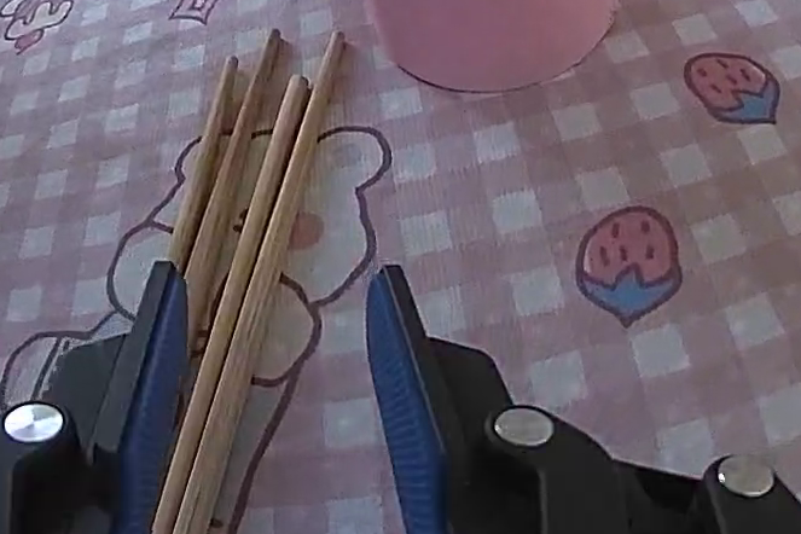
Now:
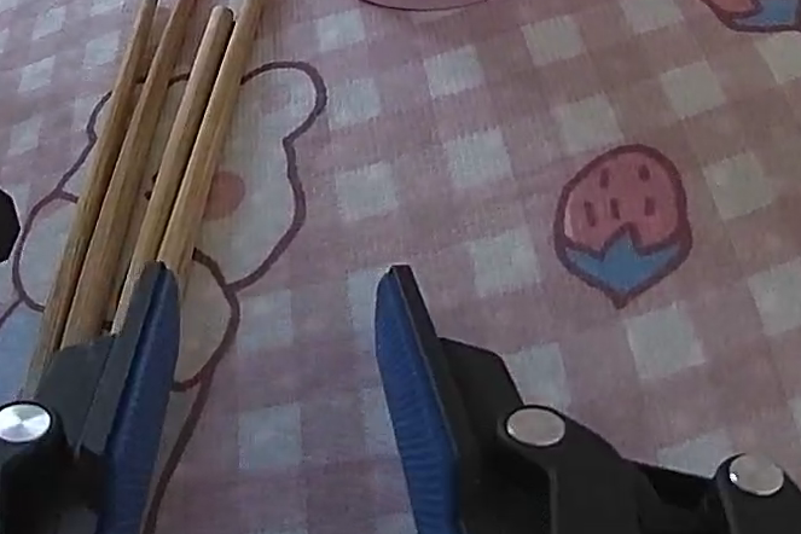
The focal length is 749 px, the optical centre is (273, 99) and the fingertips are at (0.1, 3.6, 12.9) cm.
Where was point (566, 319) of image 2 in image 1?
[584, 334]
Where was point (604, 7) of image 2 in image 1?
[618, 97]
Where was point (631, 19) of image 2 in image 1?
[638, 108]
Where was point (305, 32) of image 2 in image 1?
[371, 102]
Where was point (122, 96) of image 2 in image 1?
[210, 143]
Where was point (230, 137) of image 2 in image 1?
[309, 184]
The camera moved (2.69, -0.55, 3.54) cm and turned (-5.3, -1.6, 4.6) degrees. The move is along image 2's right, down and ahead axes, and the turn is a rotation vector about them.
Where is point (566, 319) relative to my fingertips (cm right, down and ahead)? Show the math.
Same point in image 1: (584, 334)
Lens distortion: too large to triangulate
Depth by eye ≈ 11.8 cm
Right of the camera ≈ 5.0 cm
Down from the camera ≈ 3.8 cm
Offset = (right, down, depth) − fingertips = (5.0, 3.8, 11.8) − (0.1, 3.6, 12.9) = (4.9, 0.2, -1.1) cm
Between the fingers? maybe
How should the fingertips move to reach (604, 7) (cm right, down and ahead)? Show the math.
Same point in image 1: (618, 97)
Lens distortion: too large to triangulate
Depth by eye ≈ 15.6 cm
Right of the camera ≈ 7.5 cm
Down from the camera ≈ -2.1 cm
Offset = (right, down, depth) − fingertips = (7.5, -2.1, 15.6) − (0.1, 3.6, 12.9) = (7.4, -5.7, 2.7) cm
Between the fingers? no
